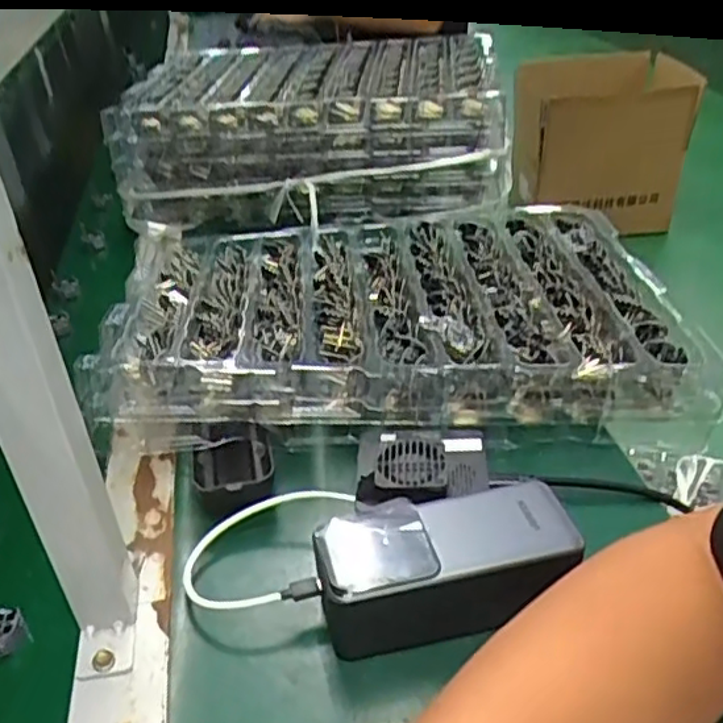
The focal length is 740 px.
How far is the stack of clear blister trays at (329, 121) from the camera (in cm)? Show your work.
Endpoints: (106, 146), (506, 123)
Actual size ≈ 44.9 cm
Size in pixels = √((506 - 106)² + (146 - 123)²) = 401 px
Depth = focal length × actual size / size in pixels = 740 × 44.9 / 401 = 82.9 cm
